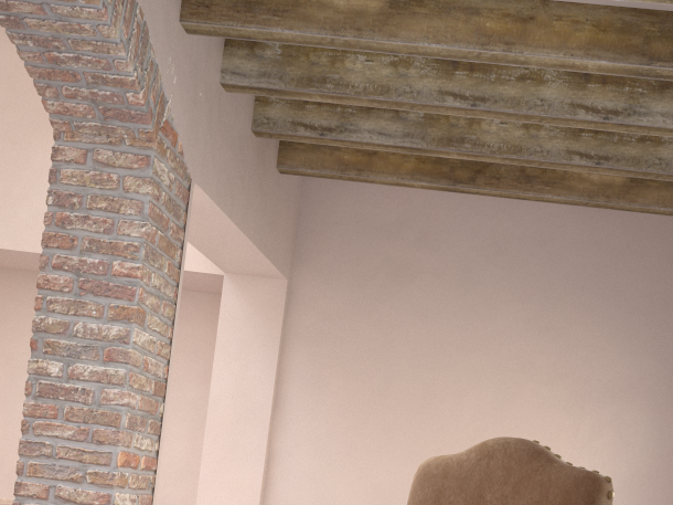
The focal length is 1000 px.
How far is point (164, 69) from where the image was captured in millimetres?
4050

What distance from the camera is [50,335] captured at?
3905 millimetres

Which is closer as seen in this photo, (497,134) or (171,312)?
(171,312)

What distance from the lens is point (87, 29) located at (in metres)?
3.62

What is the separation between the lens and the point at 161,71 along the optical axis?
402 centimetres

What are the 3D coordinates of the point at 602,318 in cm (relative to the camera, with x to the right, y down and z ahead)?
(154, 36, 588)

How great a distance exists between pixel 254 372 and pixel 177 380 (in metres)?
1.05

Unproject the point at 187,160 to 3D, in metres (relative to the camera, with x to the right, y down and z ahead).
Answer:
(-0.59, -0.34, 4.33)

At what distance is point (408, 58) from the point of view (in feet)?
15.0

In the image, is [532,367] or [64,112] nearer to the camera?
[64,112]

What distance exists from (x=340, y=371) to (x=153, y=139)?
2.42 meters

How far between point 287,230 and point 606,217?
1.84 meters

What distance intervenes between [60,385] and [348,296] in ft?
8.42

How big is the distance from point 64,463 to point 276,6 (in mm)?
1857

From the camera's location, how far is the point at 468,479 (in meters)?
1.99

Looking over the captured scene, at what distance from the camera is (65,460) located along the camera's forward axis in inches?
149

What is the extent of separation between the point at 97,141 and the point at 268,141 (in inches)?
62.7

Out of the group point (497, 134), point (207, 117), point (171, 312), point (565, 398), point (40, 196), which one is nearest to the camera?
point (171, 312)

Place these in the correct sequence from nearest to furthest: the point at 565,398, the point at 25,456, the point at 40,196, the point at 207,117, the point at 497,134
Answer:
the point at 25,456 < the point at 207,117 < the point at 497,134 < the point at 565,398 < the point at 40,196

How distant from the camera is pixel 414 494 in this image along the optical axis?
2.09m

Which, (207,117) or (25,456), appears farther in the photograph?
(207,117)

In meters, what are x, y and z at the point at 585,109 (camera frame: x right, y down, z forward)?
(1.02, -0.56, 4.40)

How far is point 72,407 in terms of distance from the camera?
382 centimetres
